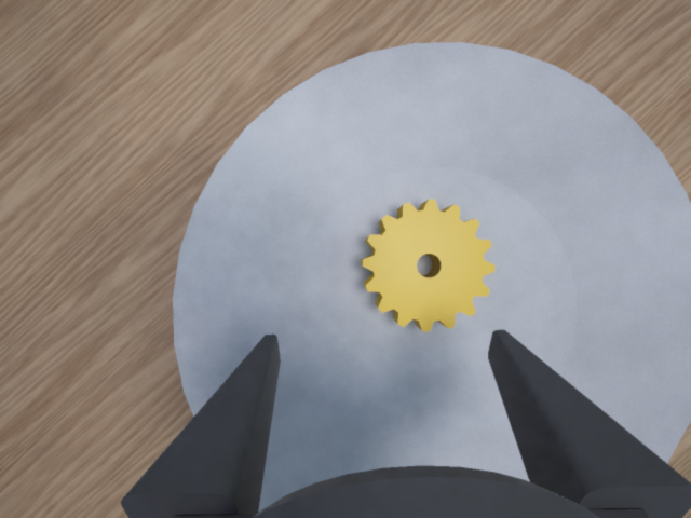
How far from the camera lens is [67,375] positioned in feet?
0.63

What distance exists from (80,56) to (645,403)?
0.30 m

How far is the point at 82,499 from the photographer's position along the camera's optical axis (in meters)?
0.19

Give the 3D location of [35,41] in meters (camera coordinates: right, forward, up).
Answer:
(-0.143, 0.190, 0.100)

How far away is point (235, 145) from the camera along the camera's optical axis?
0.17 metres

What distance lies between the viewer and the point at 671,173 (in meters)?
0.17

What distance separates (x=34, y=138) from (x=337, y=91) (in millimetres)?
142

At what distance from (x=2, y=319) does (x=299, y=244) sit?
14.2 centimetres

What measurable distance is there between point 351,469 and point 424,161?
14.2cm

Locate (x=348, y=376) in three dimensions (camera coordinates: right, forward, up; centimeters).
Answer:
(0.1, 18.9, -5.4)

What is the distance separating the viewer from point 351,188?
0.19 m

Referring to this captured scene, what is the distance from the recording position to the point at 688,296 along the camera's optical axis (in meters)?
0.18

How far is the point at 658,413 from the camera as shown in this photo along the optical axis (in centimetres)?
17.7

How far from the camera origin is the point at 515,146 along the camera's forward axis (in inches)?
7.21
